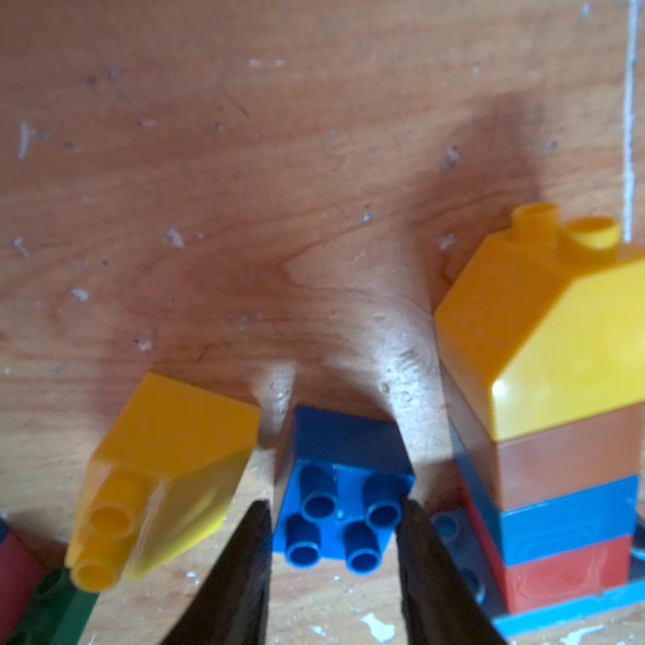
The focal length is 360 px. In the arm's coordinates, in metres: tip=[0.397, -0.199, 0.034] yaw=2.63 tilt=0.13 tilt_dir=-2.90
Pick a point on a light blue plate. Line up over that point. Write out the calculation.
Light blue plate: pixel (588, 602)
Where the gripper would land: (329, 516)
Gap right in the image: about 0.068 m
Gap up in the image: about -0.021 m
Image right, in the arm's axes = (cos(yaw), sin(yaw)) = (cos(2.63), sin(2.63)) = (-0.872, 0.490)
Image up, in the arm's axes = (-sin(yaw), cos(yaw)) = (-0.490, -0.872)
Move = gap right * image right + gap up * image up = 0.068 * (-0.872, 0.490) + (-0.021) * (-0.490, -0.872) = (-0.049, 0.052) m
New position = tip + move = (0.397, -0.199) + (-0.049, 0.052) = (0.348, -0.147) m
Length of the move = sqrt((-0.049)^2 + 0.052^2) = 0.071 m
Lined up before the move (within 0.02 m)? 0.071 >= 0.02, so no
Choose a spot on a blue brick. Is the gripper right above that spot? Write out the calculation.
Blue brick: pixel (344, 447)
Where the gripper would land: (329, 516)
Gap right in the image: about 0.005 m
Gap up in the image: about 0.018 m
Image right, in the arm's axes = (cos(yaw), sin(yaw)) = (cos(2.63), sin(2.63)) = (-0.872, 0.490)
Image up, in the arm's axes = (-sin(yaw), cos(yaw)) = (-0.490, -0.872)
Move = gap right * image right + gap up * image up = 0.005 * (-0.872, 0.490) + 0.018 * (-0.490, -0.872) = (-0.013, -0.013) m
New position = tip + move = (0.397, -0.199) + (-0.013, -0.013) = (0.384, -0.212) m
Length of the move = sqrt((-0.013)^2 + (-0.013)^2) = 0.018 m
Lined up (within 0.02 m)? 0.018 < 0.02, so yes
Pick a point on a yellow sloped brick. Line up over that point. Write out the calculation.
Yellow sloped brick: pixel (172, 447)
Where the gripper would land: (329, 516)
Gap right in the image: about -0.034 m
Gap up in the image: about 0.028 m
Image right, in the arm's axes = (cos(yaw), sin(yaw)) = (cos(2.63), sin(2.63)) = (-0.872, 0.490)
Image up, in the arm's axes = (-sin(yaw), cos(yaw)) = (-0.490, -0.872)
Move = gap right * image right + gap up * image up = -0.034 * (-0.872, 0.490) + 0.028 * (-0.490, -0.872) = (0.016, -0.041) m
New position = tip + move = (0.397, -0.199) + (0.016, -0.041) = (0.413, -0.240) m
Length of the move = sqrt(0.016^2 + (-0.041)^2) = 0.044 m
Lined up before the move (within 0.02 m)? 0.044 >= 0.02, so no
